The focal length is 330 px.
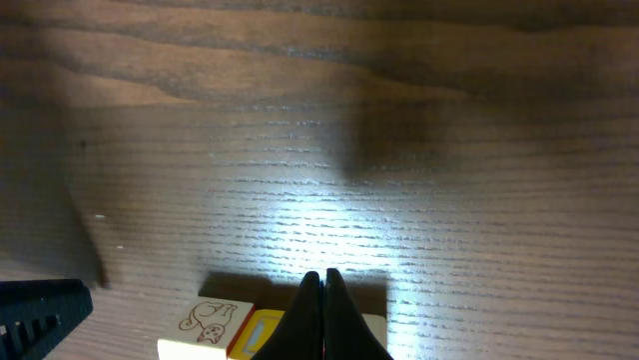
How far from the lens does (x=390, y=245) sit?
12.7cm

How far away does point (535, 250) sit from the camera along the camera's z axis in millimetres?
116

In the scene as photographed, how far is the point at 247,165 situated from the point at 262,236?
3.1cm

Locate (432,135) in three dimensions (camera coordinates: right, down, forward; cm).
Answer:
(4.1, -1.5, 11.3)

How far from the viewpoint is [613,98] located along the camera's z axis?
9.9 centimetres

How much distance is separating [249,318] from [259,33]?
11.6cm

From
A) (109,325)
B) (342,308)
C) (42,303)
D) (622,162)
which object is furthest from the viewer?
(109,325)

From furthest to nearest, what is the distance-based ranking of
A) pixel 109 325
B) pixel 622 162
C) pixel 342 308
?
pixel 109 325, pixel 622 162, pixel 342 308

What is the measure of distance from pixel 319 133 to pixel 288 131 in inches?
0.49

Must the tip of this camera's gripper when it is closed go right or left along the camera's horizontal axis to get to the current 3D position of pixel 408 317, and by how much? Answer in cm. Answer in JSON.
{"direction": "right", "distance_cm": 3.8}

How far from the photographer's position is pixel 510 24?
0.10m

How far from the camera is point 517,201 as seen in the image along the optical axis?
113mm

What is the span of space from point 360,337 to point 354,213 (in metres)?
0.07

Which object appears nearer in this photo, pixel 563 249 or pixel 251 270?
pixel 563 249

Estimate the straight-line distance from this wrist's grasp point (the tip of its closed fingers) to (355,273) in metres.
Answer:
0.04

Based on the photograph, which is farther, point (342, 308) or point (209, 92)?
point (209, 92)

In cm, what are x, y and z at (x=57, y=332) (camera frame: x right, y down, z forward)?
(-11.8, 7.0, 14.6)

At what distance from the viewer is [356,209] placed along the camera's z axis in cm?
12.6

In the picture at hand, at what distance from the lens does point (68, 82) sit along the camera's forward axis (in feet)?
0.45

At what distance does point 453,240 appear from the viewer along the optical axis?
0.397 feet

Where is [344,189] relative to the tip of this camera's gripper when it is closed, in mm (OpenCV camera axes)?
(11, -31, 30)

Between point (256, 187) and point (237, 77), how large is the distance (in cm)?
4.3

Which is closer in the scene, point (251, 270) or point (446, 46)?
point (446, 46)

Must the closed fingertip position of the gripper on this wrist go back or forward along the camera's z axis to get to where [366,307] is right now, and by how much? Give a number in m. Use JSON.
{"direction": "forward", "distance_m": 0.041}

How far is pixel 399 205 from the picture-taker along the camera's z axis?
0.401ft

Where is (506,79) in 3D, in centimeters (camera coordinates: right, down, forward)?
(6.2, -3.2, 10.4)

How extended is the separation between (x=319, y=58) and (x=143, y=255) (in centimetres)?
12.1
